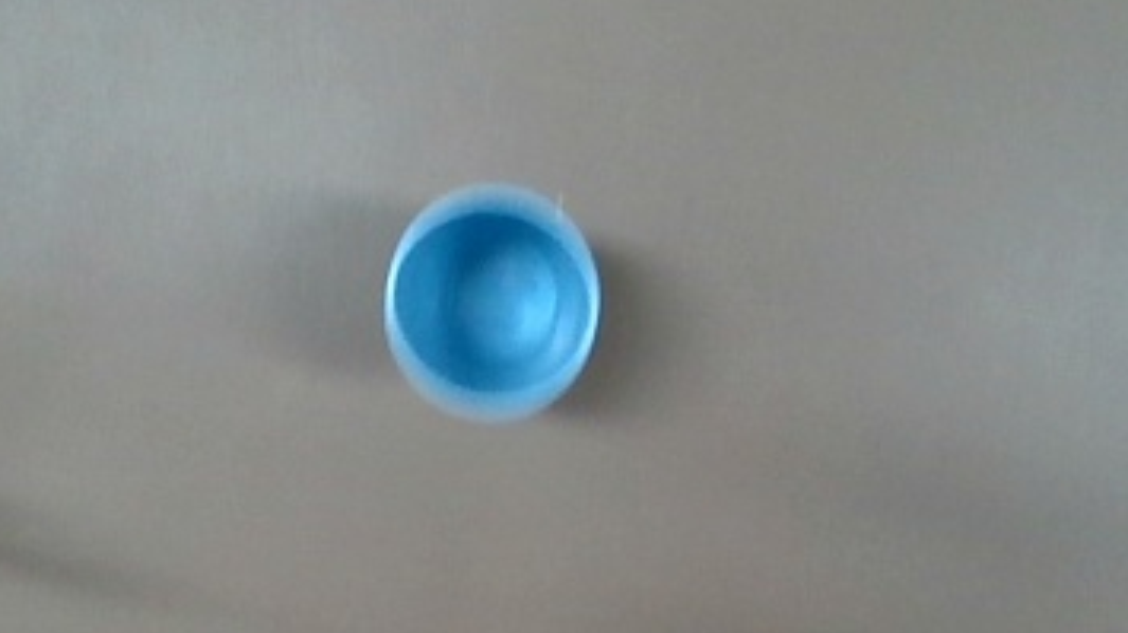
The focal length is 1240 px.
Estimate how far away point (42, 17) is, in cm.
54.1
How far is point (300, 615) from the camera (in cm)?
58.2
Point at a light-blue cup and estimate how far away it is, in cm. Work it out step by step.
Location: (494, 275)
Edge pixels: (386, 303), (598, 303)
Size in pixels = 598 − 386 = 212 px
Actual size ≈ 8.8 cm
Depth = focal length × actual size ÷ size in pixels = 1240 × 8.8 ÷ 212 = 51.5 cm
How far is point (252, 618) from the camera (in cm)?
58.3
